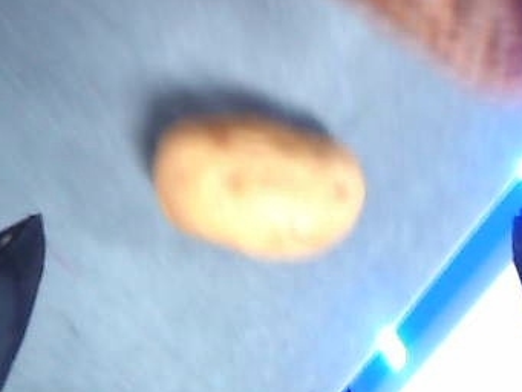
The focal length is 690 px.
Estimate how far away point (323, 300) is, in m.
0.342
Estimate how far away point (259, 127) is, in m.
0.310
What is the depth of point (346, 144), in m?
0.343
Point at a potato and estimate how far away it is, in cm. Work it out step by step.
Pixel: (257, 187)
Edges: (151, 154), (358, 215)
Apparent size = √((358 - 151)² + (215 - 154)²) = 216 px
Actual size ≈ 9.5 cm
Distance from the camera = focal length × actual size / apparent size = 690 × 9.5 / 216 = 30.3 cm
